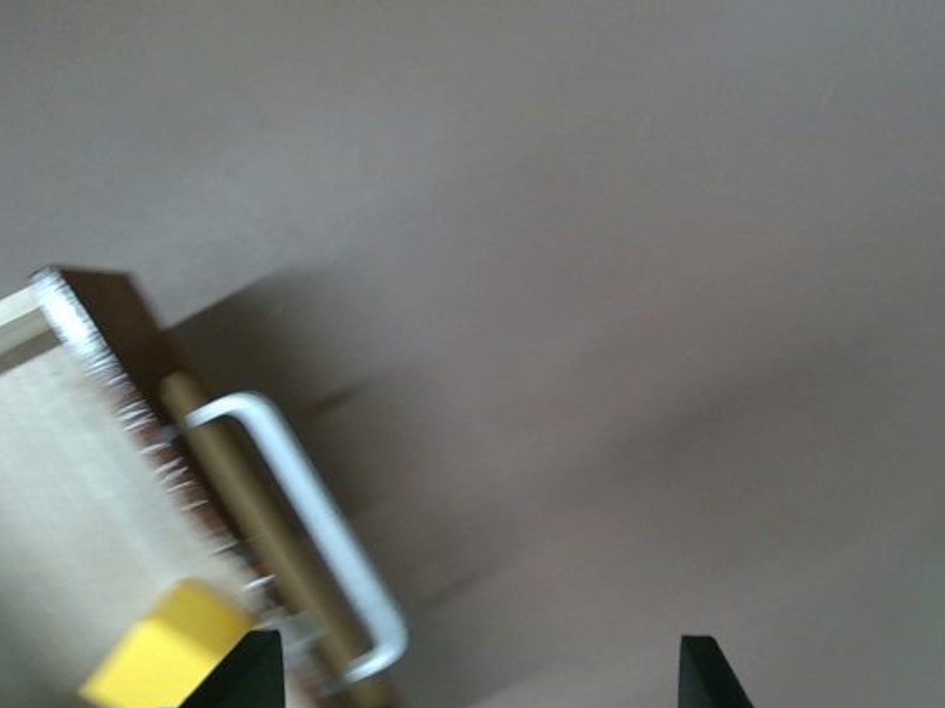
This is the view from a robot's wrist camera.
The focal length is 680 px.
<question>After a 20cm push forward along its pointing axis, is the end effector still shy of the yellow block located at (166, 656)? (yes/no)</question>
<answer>No</answer>
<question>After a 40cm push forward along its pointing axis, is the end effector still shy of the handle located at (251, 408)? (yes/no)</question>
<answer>No</answer>
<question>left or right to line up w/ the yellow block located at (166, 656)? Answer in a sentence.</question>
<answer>To line up with the yellow block located at (166, 656), the gripper must shift left.</answer>
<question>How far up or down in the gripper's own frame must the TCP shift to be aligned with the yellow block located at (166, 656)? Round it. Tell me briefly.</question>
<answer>It's 8cm down.</answer>
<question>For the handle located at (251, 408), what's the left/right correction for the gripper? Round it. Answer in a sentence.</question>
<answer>Taken left-right from the claw, the handle located at (251, 408) is located 13cm left.</answer>
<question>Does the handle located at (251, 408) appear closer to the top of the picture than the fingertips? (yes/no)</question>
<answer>Yes.</answer>
